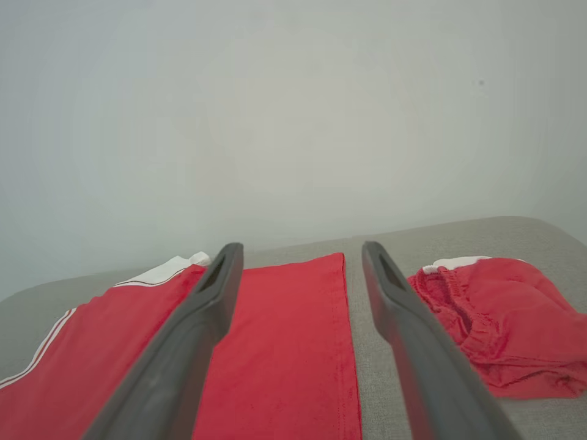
Given the surface at (210,302) and the garment located at (283,341), return the one farther from the camera. Answer in a sentence.
Of the surface at (210,302) and the garment located at (283,341), the more remote from the camera is the garment located at (283,341).
Which of the surface at (191,307) and the surface at (247,87) is at the front, depth-wise? Answer in a sentence.
Weighing the surface at (191,307) against the surface at (247,87) for camera distance, the nearer is the surface at (191,307).
How far away does the surface at (537,174) sit from the point where this was shot (mm)? Answer in a sentence.
Measured from the camera, the surface at (537,174) is 561 millimetres away.
By what amount is the surface at (40,304) deeper than the surface at (332,288) (mm)? Answer in a sentence.
The offset in depth of the surface at (40,304) relative to the surface at (332,288) is 146 millimetres.
Let me check the distance from the surface at (40,304) to the surface at (2,272). I need it in mm. Answer in a sentence.
Between the surface at (40,304) and the surface at (2,272), the distance is 477 millimetres.
How far is the surface at (2,272) from where the picture was taken (mm)? Answer in a sentence.
From where the picture was taken, the surface at (2,272) is about 837 millimetres away.
Using depth, how far is the garment located at (283,341) from the surface at (210,302) (mm)? Answer in a sentence.
Measured in 3D, the distance from the garment located at (283,341) to the surface at (210,302) is 266 millimetres.
